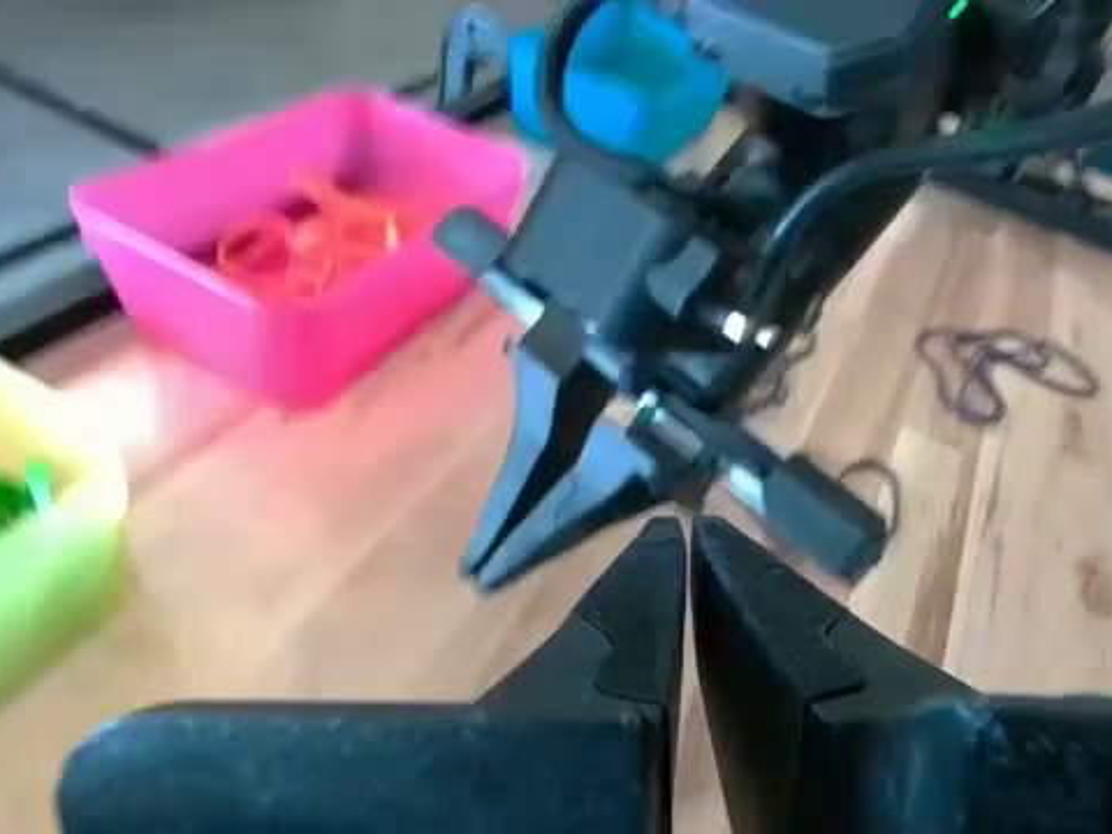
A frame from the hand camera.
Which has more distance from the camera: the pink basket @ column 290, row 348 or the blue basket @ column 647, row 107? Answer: blue basket
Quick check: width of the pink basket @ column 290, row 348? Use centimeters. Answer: 20
